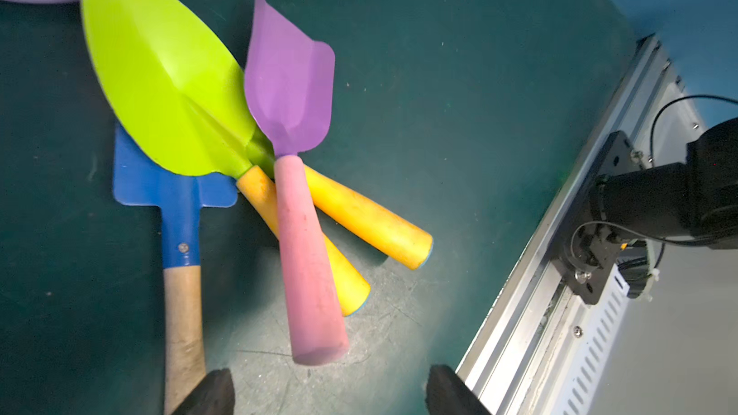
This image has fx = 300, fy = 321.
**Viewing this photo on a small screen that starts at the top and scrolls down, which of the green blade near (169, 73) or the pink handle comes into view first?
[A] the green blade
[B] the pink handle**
[A]

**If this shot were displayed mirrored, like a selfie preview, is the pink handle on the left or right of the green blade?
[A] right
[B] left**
[B]

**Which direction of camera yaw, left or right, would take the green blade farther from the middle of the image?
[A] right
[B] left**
[A]

